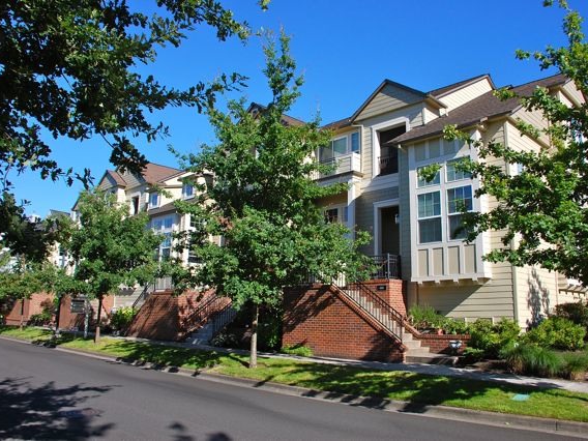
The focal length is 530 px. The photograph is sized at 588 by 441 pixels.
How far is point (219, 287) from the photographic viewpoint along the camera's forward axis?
46.5ft

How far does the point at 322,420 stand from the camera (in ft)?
29.2

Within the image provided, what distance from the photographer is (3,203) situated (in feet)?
14.8

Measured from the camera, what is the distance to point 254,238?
13168 mm

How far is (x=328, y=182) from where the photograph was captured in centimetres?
2191

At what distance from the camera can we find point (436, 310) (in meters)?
17.6

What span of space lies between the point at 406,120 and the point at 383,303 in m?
7.90

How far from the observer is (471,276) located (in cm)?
1640

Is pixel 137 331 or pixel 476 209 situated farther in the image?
pixel 137 331

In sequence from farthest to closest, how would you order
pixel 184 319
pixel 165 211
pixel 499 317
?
pixel 165 211, pixel 184 319, pixel 499 317

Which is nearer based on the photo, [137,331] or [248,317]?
[248,317]

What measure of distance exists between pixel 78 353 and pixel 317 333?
10.3 meters

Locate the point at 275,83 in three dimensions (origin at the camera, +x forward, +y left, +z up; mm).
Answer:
(14758, 506, 3844)

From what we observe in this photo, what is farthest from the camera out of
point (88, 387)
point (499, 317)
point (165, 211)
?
point (165, 211)

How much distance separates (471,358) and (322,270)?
15.3ft

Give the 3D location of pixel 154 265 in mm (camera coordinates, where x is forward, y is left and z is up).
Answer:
(22836, 5999, -1941)

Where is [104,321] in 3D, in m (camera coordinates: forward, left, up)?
(30.94, 11.07, -5.88)

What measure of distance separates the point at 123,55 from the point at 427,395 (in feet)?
28.2

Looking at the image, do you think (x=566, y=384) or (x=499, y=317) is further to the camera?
(x=499, y=317)

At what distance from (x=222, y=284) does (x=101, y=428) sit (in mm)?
6175

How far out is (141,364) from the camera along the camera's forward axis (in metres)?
17.3

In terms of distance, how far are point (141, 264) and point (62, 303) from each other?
53.3 ft

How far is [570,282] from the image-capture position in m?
18.5
